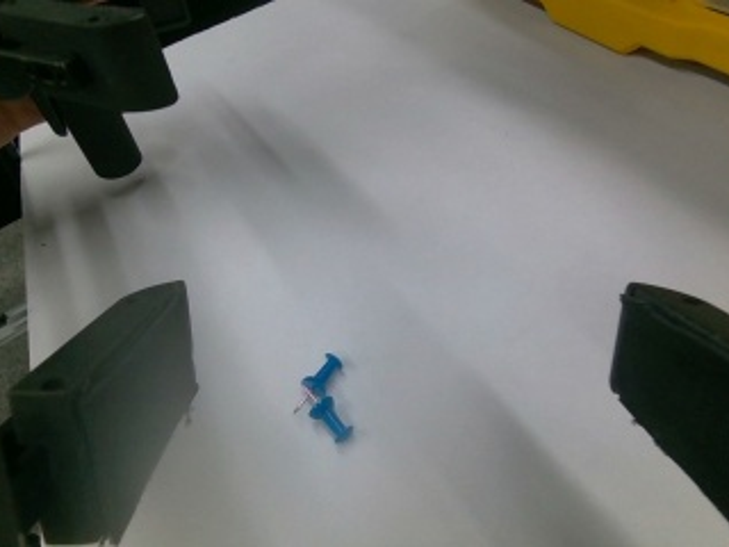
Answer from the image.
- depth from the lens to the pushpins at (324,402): 0.158 m.
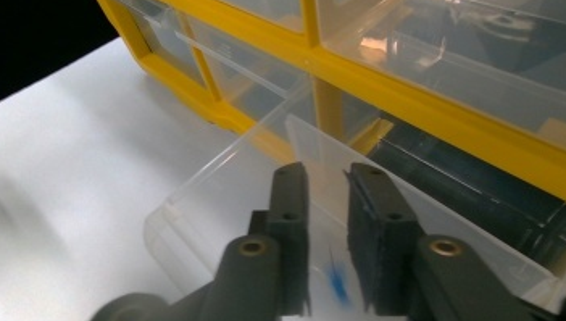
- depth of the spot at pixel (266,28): 0.169 m.
